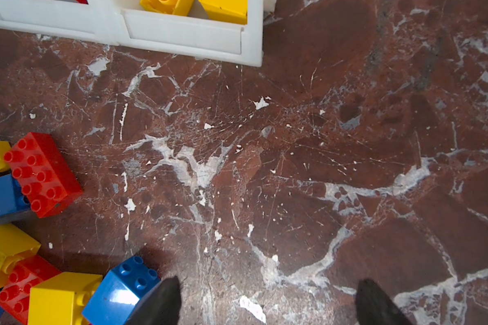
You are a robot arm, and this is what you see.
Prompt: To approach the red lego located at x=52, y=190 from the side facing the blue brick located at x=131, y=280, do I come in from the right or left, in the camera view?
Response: right

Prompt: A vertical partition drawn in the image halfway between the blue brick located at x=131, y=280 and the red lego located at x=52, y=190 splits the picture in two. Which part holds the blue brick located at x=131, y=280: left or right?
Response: right

